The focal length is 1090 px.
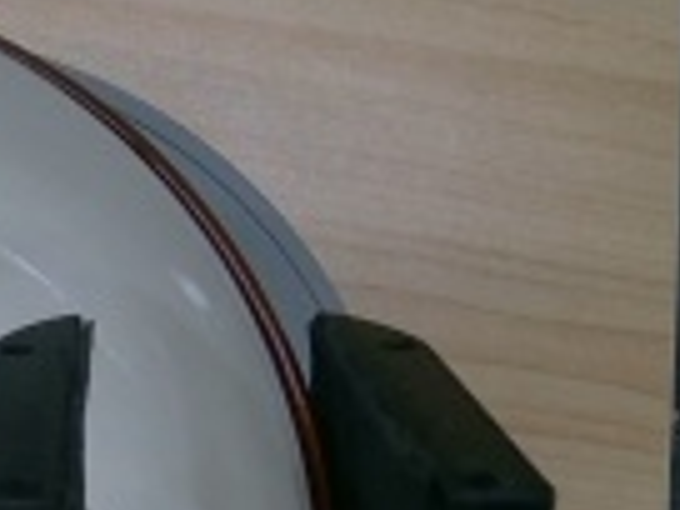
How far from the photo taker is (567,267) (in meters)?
0.204

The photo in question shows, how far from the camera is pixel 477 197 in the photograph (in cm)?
20.2

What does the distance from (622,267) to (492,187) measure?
27 millimetres

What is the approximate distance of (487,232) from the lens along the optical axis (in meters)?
0.201

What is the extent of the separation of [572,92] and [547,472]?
6.9 cm

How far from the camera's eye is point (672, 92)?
0.717 feet

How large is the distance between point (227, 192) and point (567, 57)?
72mm

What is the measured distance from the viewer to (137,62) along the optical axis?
0.619 feet

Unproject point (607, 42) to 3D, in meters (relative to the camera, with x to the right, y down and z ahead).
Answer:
(0.047, -0.039, 0.217)

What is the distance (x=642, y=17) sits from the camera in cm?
22.0

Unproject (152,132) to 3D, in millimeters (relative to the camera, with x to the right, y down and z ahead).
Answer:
(-31, -20, 181)

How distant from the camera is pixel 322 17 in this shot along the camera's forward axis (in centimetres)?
20.1

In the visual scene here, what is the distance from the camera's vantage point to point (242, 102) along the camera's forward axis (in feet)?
0.633

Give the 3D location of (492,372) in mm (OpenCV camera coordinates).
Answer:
(25, 20, 196)

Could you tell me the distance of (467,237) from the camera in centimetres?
20.0
